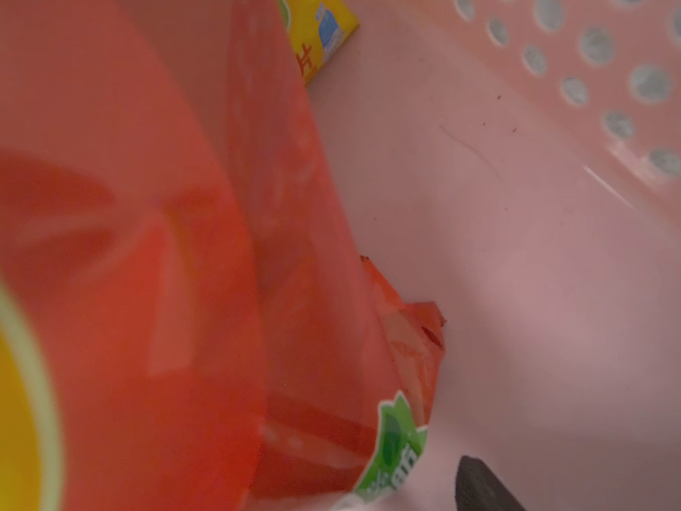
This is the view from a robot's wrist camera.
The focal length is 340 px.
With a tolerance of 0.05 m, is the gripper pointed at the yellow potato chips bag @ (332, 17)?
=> No.
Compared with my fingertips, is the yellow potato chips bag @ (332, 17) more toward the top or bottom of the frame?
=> The yellow potato chips bag @ (332, 17) is closer to the top edge than the fingertips.
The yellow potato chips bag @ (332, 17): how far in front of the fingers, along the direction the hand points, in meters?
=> Looks like 0.10 m.
